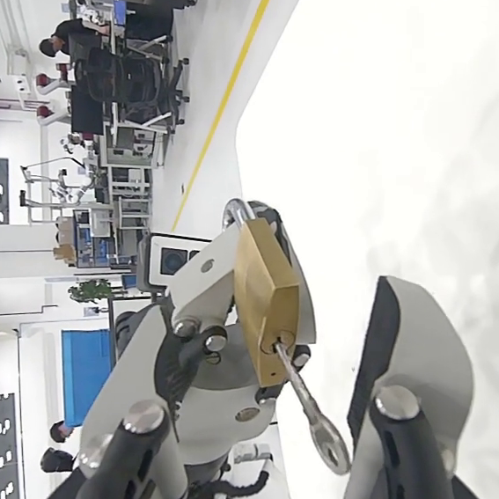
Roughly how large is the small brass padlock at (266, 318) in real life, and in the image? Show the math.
Physical span ≈ 6.4 cm
Endpoints: (266, 221), (266, 387)
Span in pixels = 387 − 221 = 166 px
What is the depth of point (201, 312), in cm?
15.7
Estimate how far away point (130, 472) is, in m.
0.089
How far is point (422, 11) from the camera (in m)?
0.266
